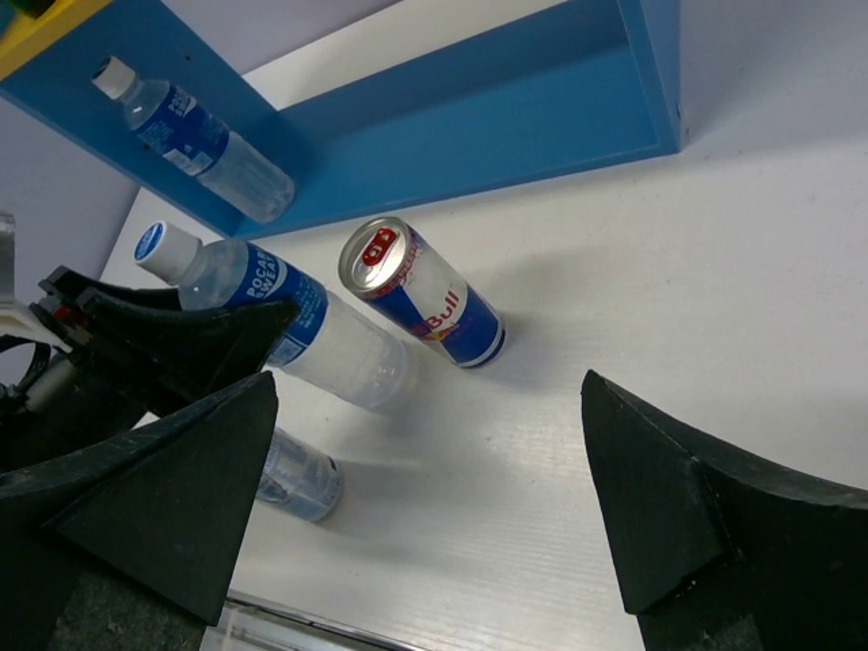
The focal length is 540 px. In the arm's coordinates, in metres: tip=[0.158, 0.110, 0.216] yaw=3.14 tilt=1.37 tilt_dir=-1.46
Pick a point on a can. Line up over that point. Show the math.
Can: at (389, 267)
Going straight down, the gripper lands at: (623, 496)
Offset right in the picture ≈ -0.081 m
Offset up in the picture ≈ 0.114 m
Picture right, in the arm's axes = (cos(yaw), sin(yaw)) = (cos(3.14), sin(3.14)) = (-1.000, 0.002)
Picture up, in the arm's axes = (-sin(yaw), cos(yaw)) = (-0.002, -1.000)
Move = offset right · picture right + offset up · picture up = -0.081 · (-1.000, 0.002) + 0.114 · (-0.002, -1.000) = (0.081, -0.114) m
Target = tip + move = (0.158, 0.110) + (0.081, -0.114) = (0.239, -0.004) m
Length of the move = √(0.081² + (-0.114)²) = 0.140 m
Lined up to begin with (within 0.02 m)? 0.140 ≥ 0.02, so no
